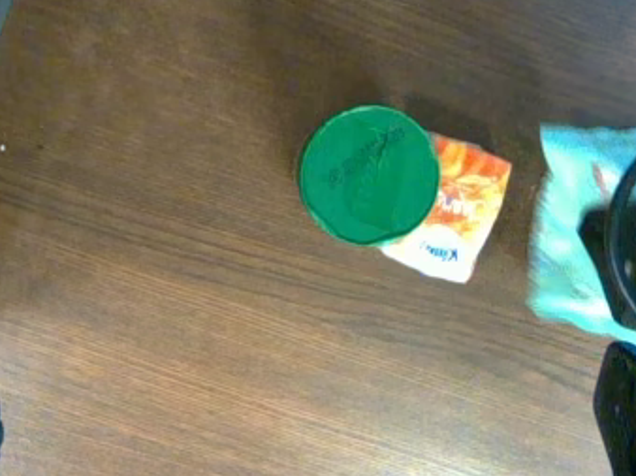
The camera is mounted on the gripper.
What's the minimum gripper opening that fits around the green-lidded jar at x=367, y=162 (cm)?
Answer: 6.3
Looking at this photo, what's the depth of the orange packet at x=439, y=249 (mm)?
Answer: 340
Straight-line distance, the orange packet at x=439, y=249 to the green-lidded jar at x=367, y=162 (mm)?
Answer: 86
